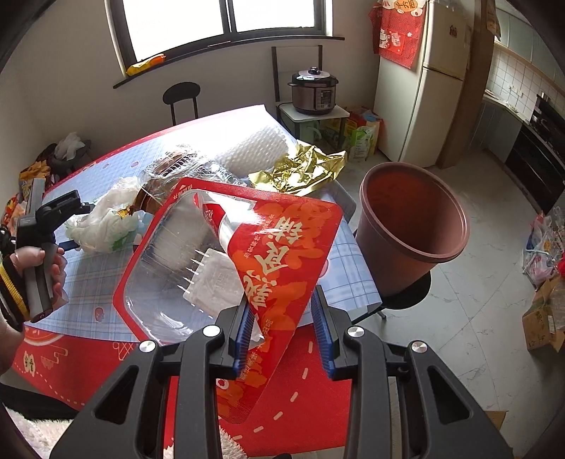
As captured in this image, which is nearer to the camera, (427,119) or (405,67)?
(405,67)

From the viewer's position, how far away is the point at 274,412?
7.02 inches

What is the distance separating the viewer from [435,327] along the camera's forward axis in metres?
0.82

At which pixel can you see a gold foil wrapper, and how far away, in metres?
(300, 169), 0.333 metres

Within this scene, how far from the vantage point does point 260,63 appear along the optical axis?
3.615 ft

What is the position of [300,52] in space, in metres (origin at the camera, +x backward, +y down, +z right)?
(-1.090, -1.248, 0.129)

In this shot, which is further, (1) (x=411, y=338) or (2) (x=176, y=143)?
(1) (x=411, y=338)

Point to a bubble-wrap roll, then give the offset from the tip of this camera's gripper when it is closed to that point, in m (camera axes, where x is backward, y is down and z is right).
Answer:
(250,148), offset (-0.209, -0.179, -0.051)

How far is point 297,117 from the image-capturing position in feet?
3.83

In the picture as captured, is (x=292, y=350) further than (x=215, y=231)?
Yes

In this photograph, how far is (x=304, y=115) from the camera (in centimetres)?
117.2

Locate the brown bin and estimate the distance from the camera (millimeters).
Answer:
[413,218], 508 millimeters

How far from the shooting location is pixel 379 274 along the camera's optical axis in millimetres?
440

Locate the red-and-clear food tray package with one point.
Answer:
(226, 261)

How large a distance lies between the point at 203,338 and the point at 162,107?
155.0 cm

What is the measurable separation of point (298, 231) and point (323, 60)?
1670 millimetres

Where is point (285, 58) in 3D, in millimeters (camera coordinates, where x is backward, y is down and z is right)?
(-1114, -1191, 30)

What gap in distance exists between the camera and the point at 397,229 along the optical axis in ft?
1.86

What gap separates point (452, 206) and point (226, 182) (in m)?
0.48

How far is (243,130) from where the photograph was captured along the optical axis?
1.674 feet

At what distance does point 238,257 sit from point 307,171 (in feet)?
0.78
